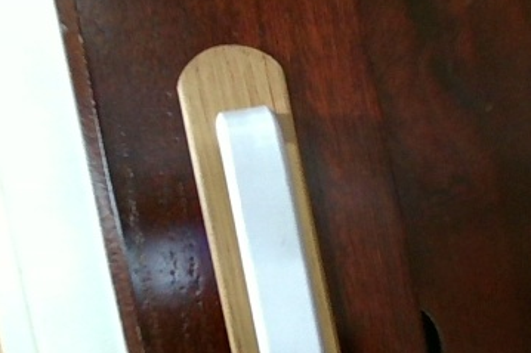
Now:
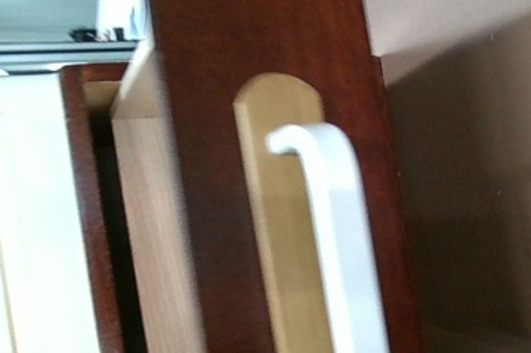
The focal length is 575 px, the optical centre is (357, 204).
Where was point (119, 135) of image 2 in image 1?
hidden
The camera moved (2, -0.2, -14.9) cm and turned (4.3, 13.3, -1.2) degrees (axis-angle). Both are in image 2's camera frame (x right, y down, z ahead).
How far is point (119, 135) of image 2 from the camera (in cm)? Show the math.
Same point in image 1: hidden, so can't triangulate
Depth by eye ~ 33.9 cm
